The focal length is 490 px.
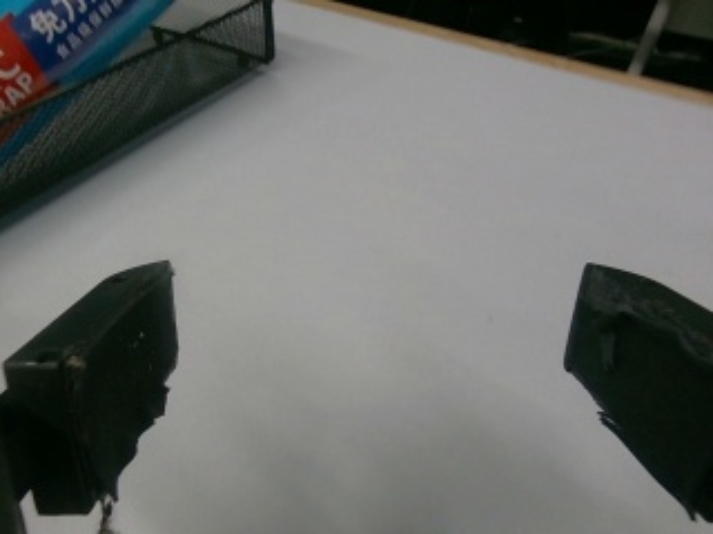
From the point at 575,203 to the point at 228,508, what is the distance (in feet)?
0.80

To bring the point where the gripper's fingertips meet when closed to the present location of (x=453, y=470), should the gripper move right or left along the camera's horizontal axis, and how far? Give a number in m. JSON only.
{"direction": "right", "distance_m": 0.034}

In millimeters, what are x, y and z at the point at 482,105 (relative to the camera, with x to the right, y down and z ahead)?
(92, -120, 365)

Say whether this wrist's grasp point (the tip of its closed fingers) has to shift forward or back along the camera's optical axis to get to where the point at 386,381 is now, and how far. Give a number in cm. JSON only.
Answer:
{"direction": "forward", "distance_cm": 8.9}

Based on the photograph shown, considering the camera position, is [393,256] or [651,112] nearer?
[393,256]

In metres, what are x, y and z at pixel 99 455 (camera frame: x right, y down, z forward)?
(-0.036, 0.026, 0.065)

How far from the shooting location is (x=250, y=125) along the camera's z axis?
341 mm

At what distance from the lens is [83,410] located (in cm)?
6.1

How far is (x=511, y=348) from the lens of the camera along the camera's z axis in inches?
8.50

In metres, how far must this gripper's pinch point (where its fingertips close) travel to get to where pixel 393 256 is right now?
0.14

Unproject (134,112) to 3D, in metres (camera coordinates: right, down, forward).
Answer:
(-0.145, -0.101, 0.305)

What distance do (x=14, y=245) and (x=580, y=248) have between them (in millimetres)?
304

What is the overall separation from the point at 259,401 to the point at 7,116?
19.3 centimetres

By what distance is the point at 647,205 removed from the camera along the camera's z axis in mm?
288

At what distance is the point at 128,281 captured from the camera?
0.266 feet

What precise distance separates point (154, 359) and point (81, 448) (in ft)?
0.07

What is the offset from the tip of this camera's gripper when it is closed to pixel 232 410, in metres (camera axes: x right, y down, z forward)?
(-0.050, 0.049, 0.078)

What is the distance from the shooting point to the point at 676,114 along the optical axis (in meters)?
0.36

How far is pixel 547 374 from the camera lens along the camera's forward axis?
0.680ft

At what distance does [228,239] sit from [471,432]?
155 mm

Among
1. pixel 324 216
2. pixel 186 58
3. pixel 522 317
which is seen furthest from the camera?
pixel 186 58

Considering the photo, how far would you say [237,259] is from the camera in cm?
24.9

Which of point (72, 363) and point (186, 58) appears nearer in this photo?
point (72, 363)

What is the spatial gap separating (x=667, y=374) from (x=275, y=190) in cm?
24.3

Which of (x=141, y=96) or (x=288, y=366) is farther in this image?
(x=141, y=96)

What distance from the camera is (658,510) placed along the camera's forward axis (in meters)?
0.17

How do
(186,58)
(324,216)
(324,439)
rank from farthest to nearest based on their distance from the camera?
(186,58) > (324,216) > (324,439)
